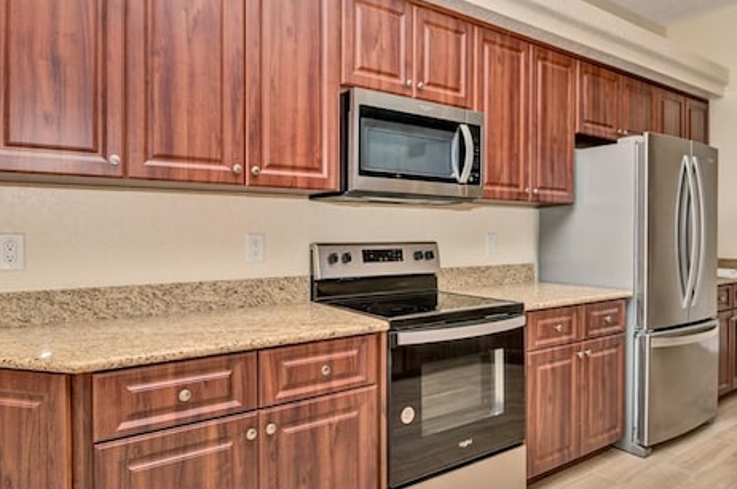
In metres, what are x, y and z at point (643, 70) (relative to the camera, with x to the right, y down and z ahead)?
(1.72, -1.09, 3.33)

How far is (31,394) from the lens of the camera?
134 centimetres

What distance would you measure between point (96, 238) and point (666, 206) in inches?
110

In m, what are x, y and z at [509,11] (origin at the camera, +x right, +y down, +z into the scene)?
(0.67, -1.11, 2.53)

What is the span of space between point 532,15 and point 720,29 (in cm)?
241

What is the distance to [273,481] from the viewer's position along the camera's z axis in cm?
164

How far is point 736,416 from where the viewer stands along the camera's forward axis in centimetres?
348

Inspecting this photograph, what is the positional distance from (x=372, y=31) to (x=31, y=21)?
124 cm

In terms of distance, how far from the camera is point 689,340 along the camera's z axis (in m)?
2.99

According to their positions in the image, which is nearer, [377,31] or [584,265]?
[377,31]

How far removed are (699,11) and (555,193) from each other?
2.36 m

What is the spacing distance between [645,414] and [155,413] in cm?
252

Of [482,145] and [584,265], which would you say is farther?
[584,265]

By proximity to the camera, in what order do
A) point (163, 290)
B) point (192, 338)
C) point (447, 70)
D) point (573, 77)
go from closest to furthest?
point (192, 338) < point (163, 290) < point (447, 70) < point (573, 77)

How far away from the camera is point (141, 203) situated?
2008 millimetres

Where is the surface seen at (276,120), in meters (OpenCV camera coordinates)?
(-0.34, -0.47, 1.97)

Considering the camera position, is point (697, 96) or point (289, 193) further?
point (697, 96)

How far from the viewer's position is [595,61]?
3123 mm

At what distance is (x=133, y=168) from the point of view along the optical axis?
1685mm

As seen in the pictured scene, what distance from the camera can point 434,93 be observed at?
7.87 ft

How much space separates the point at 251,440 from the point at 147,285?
2.56 feet

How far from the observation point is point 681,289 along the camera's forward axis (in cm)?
300

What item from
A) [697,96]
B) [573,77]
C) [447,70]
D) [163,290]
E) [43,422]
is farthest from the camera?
[697,96]
